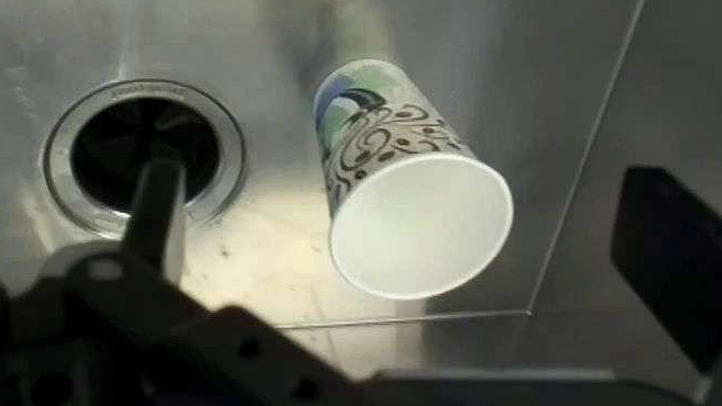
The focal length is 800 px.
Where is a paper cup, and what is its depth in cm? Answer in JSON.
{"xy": [418, 198], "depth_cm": 37.3}
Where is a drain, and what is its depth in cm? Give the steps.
Position in the image: (139, 121)
Edges: (45, 170), (240, 139)
Apparent span = √((240 - 45)² + (170 - 139)²) = 197 px
Actual span ≈ 11.6 cm
Distance from the camera = focal length · actual span / apparent span = 800 · 11.6 / 197 = 47.1 cm
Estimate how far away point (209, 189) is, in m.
0.501
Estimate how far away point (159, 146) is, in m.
0.510
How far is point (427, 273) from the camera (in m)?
0.396
